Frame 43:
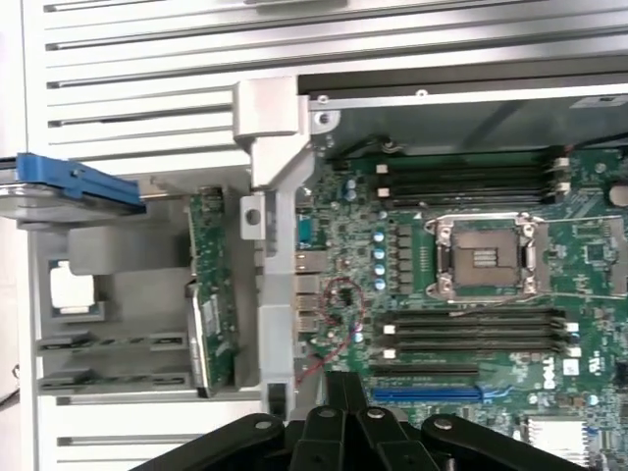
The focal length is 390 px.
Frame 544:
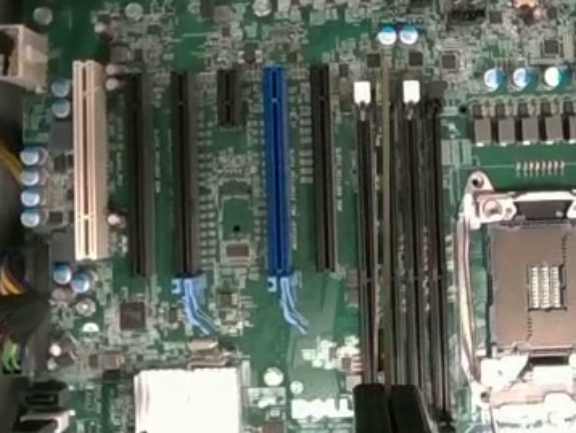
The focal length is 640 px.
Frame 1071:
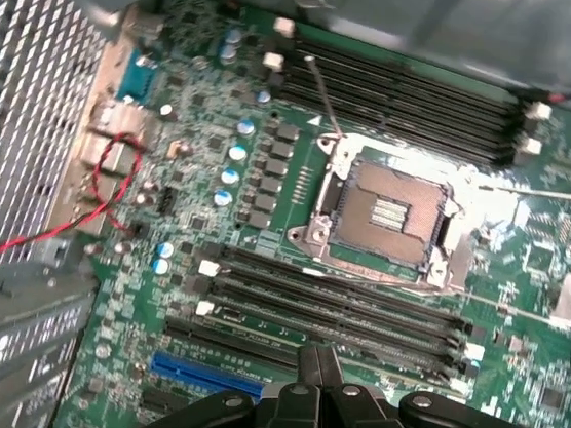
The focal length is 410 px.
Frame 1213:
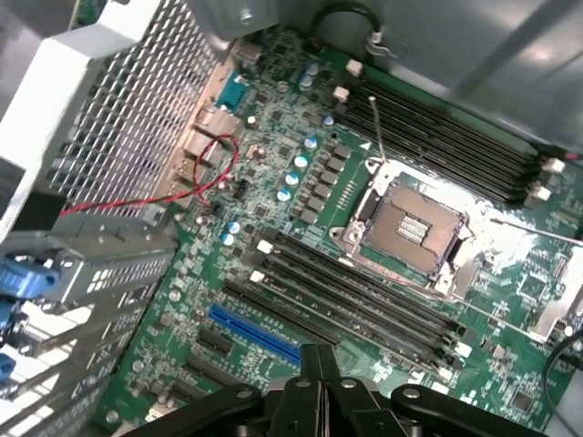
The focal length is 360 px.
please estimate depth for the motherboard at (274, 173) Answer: 26.0 cm.
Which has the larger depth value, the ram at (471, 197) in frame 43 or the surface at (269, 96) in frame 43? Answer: The ram at (471, 197) in frame 43.
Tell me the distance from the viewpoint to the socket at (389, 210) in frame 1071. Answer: 23.0 cm.
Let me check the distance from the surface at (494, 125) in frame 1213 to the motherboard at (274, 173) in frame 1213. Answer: 15.9 cm.
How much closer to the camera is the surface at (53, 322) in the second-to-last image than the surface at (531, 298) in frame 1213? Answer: 6.1 cm.
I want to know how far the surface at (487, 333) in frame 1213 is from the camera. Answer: 25.0 cm.
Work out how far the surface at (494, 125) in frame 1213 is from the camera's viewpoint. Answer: 25.1 cm.
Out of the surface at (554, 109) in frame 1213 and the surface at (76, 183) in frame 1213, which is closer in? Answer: The surface at (76, 183) in frame 1213.
